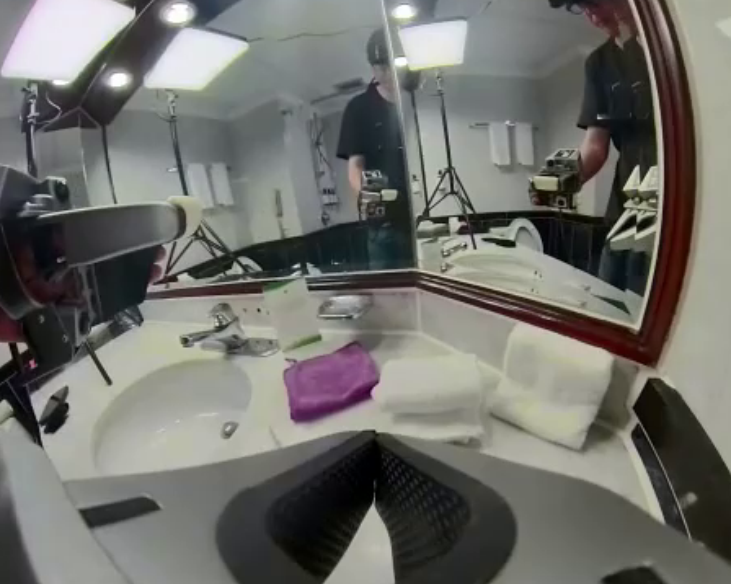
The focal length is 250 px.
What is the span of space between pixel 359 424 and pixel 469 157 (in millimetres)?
2224

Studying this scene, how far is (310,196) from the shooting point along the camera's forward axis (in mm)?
2258

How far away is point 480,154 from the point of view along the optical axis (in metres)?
1.82

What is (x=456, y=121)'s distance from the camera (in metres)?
1.77

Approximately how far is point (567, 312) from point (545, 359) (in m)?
0.06

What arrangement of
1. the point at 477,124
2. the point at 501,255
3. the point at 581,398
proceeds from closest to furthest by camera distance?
the point at 581,398
the point at 501,255
the point at 477,124

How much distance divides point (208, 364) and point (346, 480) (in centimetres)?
60.0

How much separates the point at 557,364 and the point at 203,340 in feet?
2.05

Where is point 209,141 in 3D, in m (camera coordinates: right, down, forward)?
(-1.331, -1.297, 1.749)

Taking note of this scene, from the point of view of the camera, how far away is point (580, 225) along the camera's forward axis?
1.55 metres

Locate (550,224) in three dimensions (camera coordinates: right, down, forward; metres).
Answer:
(1.642, -0.630, 1.839)

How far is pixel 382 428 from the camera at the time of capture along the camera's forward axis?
0.29 metres

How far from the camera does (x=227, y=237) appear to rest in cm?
200.8

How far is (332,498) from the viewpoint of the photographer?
0.07 metres

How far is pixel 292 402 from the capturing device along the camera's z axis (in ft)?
1.12

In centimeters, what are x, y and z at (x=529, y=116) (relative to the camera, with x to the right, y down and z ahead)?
(135.9, -151.4, 159.9)

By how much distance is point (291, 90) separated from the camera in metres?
1.75

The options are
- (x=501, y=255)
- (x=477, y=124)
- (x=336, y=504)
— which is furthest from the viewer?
(x=477, y=124)

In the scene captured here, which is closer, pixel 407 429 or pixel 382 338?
pixel 407 429

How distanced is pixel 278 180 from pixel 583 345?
7.597 feet

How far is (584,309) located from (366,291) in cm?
37.4

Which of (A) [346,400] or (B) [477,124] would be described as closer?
(A) [346,400]

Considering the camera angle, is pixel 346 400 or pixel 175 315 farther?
pixel 175 315
